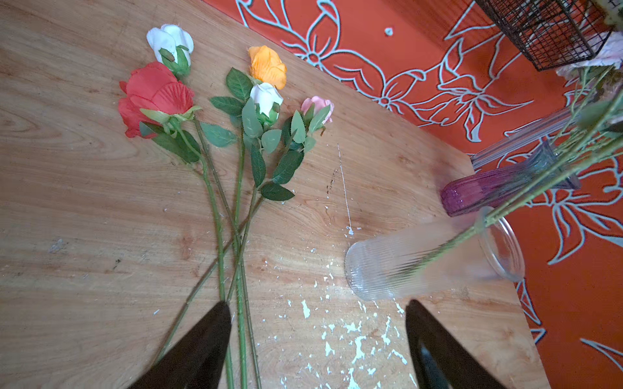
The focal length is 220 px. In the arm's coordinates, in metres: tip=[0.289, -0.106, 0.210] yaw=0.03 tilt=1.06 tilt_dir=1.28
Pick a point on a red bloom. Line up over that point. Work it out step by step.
Red bloom: at (154, 91)
Where the gripper would land: (227, 317)
Gap right in the image ≈ -0.130 m
Gap up in the image ≈ 0.212 m
Image right, in the arm's axes = (cos(yaw), sin(yaw)) = (cos(0.03), sin(0.03)) = (1.000, 0.030)
Image up, in the arm's axes = (-sin(yaw), cos(yaw)) = (-0.030, 1.000)
Move = gap right × image right + gap up × image up = -0.130 × (1.000, 0.030) + 0.212 × (-0.030, 1.000) = (-0.136, 0.208) m
New position = tip + move = (0.289, -0.106) + (-0.136, 0.208) = (0.153, 0.102) m
Distance to move = √((-0.136)² + 0.208²) = 0.249 m
Lined up already (within 0.02 m)? 0.249 ≥ 0.02, so no
